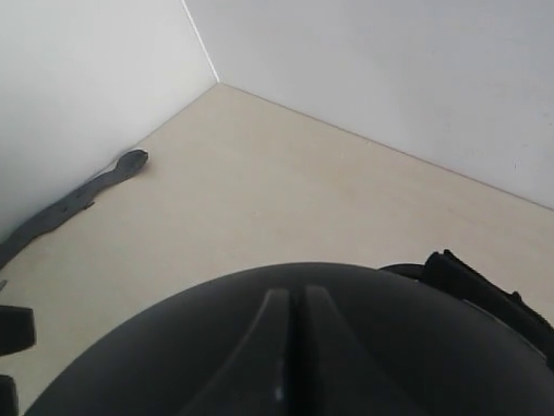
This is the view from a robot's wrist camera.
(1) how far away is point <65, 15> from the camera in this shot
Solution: 0.723 m
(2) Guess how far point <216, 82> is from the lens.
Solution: 0.931 m
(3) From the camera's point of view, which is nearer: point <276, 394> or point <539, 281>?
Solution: point <276, 394>
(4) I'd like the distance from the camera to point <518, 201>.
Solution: 0.583 m
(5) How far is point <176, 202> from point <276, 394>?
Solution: 0.688 m
